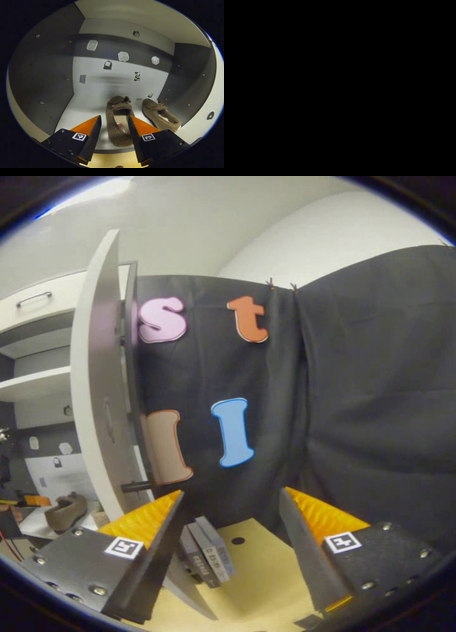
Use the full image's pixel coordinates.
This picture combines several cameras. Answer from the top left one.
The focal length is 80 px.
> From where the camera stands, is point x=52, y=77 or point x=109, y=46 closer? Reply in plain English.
Should be point x=52, y=77.
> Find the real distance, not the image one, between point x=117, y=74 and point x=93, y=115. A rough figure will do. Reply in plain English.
Around 22 cm, point to point.
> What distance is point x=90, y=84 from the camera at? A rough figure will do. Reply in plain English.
Approximately 33 cm.
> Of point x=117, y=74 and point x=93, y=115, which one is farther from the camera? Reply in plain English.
I'd go with point x=117, y=74.
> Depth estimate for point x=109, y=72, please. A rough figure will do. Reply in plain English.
About 32 cm.
